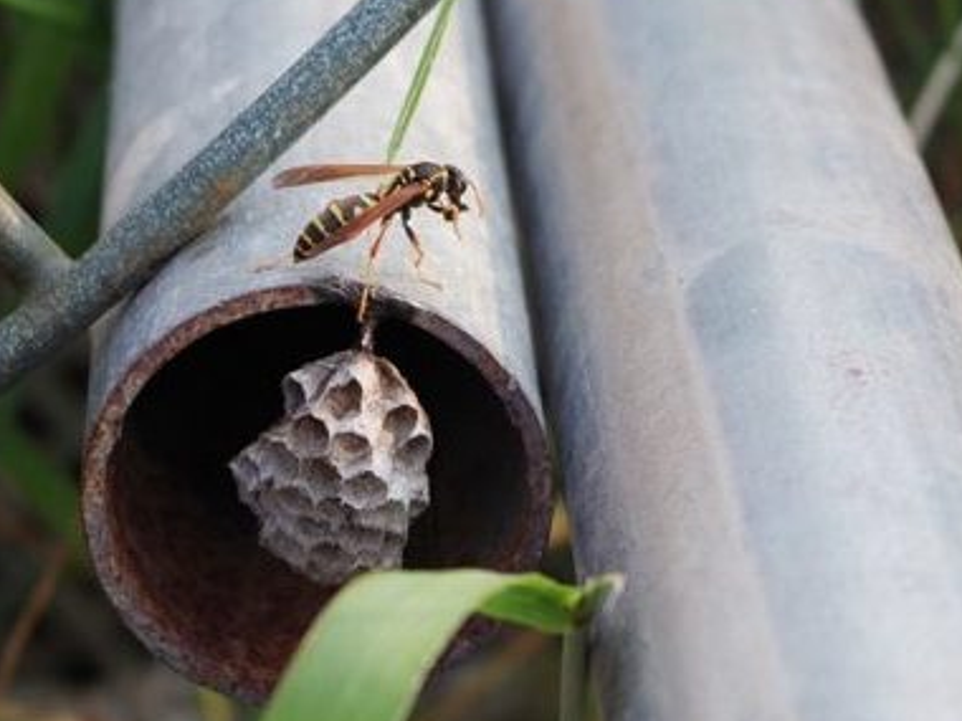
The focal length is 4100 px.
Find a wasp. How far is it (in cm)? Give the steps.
Location: (378, 206)
Opposite edges: (305, 226), (474, 188)
Size in pixels = sqrt((474 - 305)**2 + (226 - 188)**2) = 173 px
Physical size ~ 1.8 cm
Depth = focal length * physical size / size in pixels = 4100 * 1.8 / 173 = 42.7 cm
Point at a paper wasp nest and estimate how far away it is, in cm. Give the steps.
Location: (340, 469)
Opposite edges: (310, 578), (368, 352)
Size in pixels = sqrt((368 - 310)**2 + (578 - 352)**2) = 233 px
Physical size ~ 2.4 cm
Depth = focal length * physical size / size in pixels = 4100 * 2.4 / 233 = 42.2 cm
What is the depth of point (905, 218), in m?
0.444
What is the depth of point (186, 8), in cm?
48.1
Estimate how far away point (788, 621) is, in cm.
38.1
